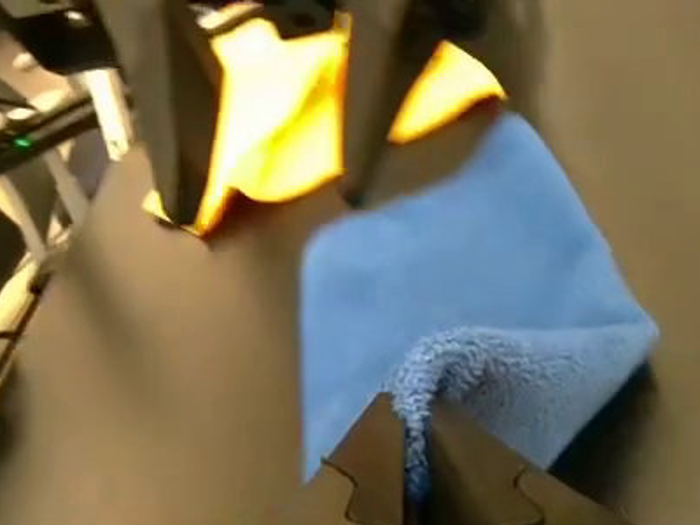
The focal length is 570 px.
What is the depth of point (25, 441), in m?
0.327
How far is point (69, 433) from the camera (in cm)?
31.4
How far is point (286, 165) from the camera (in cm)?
37.8
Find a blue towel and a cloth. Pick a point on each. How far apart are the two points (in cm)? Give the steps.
Blue towel: at (471, 308), depth: about 24.0 cm
Cloth: at (275, 149), depth: about 38.7 cm
Offset across the image: about 15.2 cm
Depth offset = 38.7 - 24.0 = 14.7 cm
Straight-line distance = sqrt(offset across the image^2 + depth offset^2) = sqrt(15.2^2 + 14.7^2) = 21.1 cm
